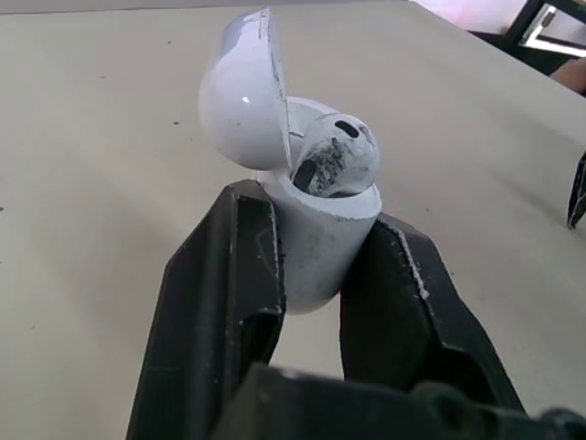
From the camera's point of view, which is nearer: point (453,139) or the earbud case @ (316,243)?
=> Looks like the earbud case @ (316,243).
How far away from the viewer does point (265,355) sit (inches)?
=> It's roughly 2.5 inches from the lens.
Give the depth of point (487,365) relative to the camera. Use inches.
=> The camera is 2.6 inches from point (487,365).
